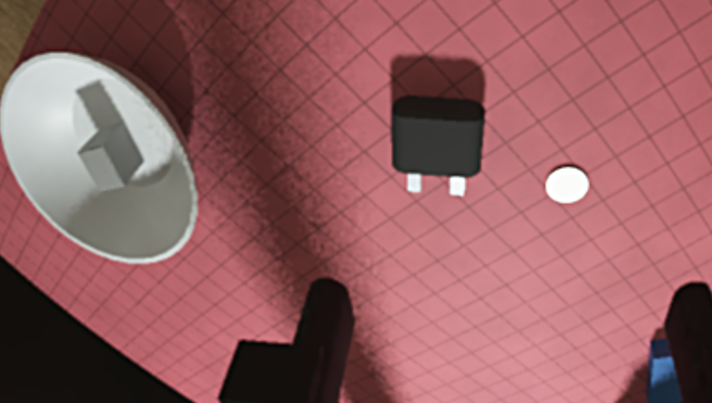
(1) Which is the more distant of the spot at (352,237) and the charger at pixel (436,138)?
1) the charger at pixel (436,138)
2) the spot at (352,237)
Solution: 2) the spot at (352,237)
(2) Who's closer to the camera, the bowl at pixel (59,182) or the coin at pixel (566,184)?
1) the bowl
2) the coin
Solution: 2) the coin
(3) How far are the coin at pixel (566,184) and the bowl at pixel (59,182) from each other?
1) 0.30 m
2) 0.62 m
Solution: 1) 0.30 m
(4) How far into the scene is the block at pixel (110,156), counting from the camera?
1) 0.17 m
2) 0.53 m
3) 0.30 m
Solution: 3) 0.30 m
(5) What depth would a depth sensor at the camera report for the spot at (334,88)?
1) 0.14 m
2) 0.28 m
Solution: 2) 0.28 m
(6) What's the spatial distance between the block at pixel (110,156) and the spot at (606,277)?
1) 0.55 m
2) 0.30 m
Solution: 2) 0.30 m
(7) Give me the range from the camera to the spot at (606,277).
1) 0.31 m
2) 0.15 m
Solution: 1) 0.31 m
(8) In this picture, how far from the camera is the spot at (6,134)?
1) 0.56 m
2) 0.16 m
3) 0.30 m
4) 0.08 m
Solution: 3) 0.30 m
